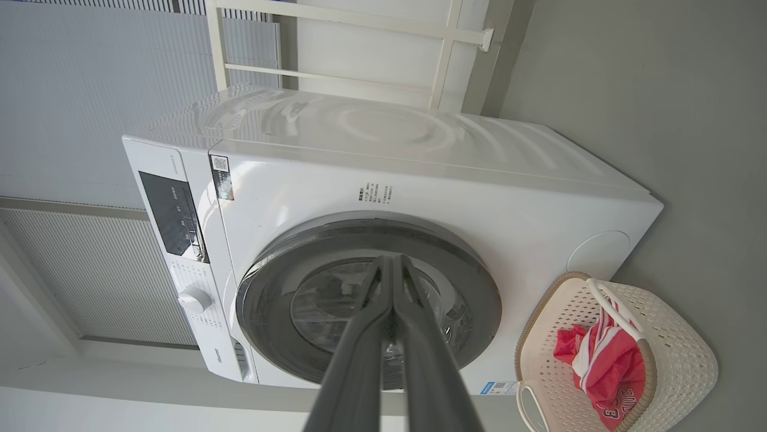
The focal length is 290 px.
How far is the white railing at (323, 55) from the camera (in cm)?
104.5
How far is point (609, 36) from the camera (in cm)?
62.5
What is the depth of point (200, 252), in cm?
50.8
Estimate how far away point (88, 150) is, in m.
1.323
